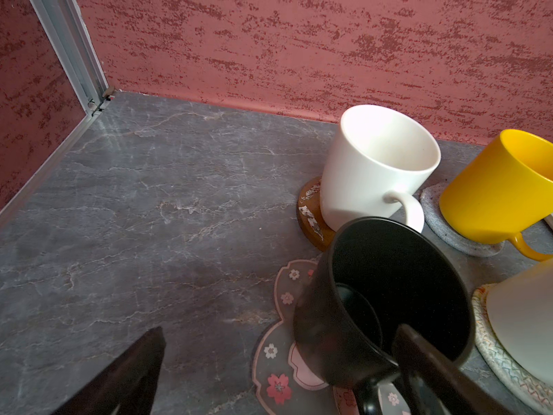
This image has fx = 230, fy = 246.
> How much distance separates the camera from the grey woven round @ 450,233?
0.284 m
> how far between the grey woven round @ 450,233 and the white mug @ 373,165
0.196 m
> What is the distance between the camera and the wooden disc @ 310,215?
0.259 m
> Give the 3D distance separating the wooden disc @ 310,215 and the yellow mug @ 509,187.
0.191 m
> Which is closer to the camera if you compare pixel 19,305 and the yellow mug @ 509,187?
Pixel 19,305
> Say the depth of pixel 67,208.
0.236 m
